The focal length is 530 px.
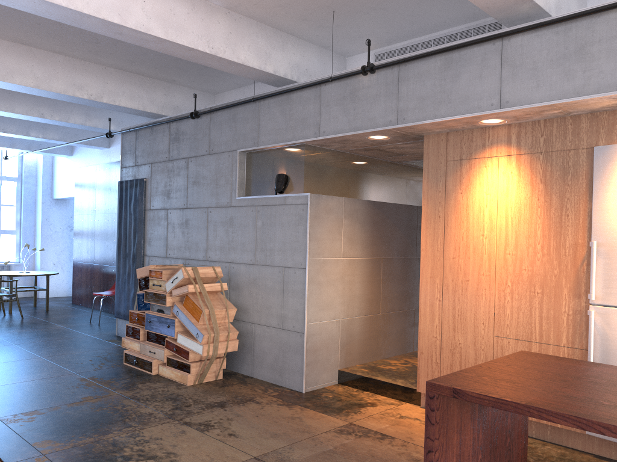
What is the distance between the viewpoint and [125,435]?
436 centimetres

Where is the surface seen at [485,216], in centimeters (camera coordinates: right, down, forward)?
(140, -24, 484)

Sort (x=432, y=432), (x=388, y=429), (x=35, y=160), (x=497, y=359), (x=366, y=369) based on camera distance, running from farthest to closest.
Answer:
(x=35, y=160) > (x=366, y=369) > (x=388, y=429) > (x=497, y=359) > (x=432, y=432)

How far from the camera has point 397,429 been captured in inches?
184

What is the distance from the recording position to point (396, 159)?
688 centimetres

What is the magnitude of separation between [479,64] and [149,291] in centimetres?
447

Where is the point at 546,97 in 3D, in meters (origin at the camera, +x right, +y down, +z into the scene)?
(1.61, -1.09, 4.00)

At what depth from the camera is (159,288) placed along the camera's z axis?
248 inches

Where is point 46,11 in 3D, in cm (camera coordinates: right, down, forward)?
(-234, -190, 439)

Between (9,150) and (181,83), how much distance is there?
7634 mm

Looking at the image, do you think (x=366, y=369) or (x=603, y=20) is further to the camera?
(x=366, y=369)

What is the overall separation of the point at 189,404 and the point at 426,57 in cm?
393

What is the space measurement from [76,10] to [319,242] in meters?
3.10

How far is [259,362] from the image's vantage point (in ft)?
20.4

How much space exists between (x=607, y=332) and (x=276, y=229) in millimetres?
3465

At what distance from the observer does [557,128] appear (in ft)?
14.5

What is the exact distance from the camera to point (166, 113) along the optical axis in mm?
8064

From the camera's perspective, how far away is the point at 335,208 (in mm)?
6010

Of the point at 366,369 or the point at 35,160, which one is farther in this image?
the point at 35,160

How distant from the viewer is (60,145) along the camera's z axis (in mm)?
10143

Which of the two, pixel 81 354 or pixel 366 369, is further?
pixel 81 354

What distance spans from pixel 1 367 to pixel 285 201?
402 cm

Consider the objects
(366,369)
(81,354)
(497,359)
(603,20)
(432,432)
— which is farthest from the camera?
(81,354)
